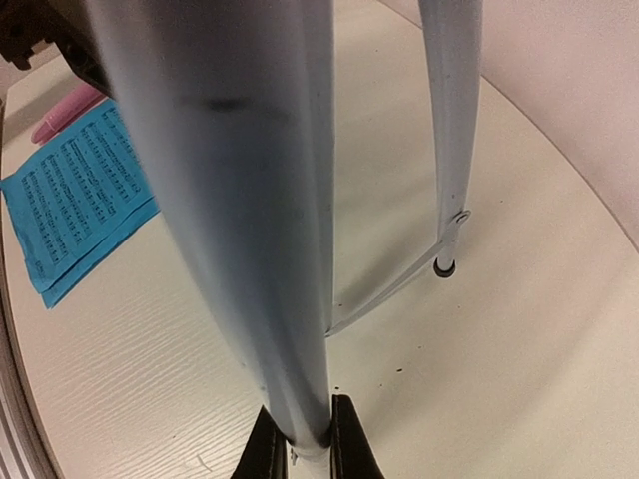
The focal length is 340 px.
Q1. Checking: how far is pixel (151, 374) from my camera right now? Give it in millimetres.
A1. 263 millimetres.

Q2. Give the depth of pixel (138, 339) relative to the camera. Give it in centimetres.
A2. 27.5 centimetres.

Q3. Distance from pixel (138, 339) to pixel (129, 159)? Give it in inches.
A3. 8.3 inches.

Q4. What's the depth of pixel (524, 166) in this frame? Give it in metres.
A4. 0.371 metres.

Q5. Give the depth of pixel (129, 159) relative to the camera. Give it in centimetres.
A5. 35.8 centimetres.

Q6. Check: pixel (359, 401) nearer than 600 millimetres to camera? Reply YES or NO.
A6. YES.

